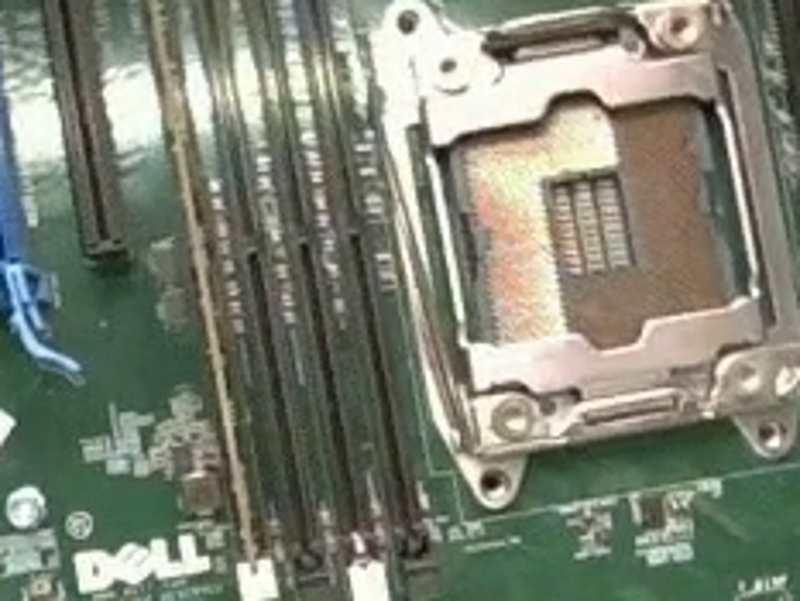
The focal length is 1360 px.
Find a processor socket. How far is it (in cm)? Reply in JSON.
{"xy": [581, 169], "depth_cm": 26.9}
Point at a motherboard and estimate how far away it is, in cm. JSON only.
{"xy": [338, 286], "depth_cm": 27.1}
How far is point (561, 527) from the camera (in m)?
0.270
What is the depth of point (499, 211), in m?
0.269
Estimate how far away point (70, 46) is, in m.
0.268
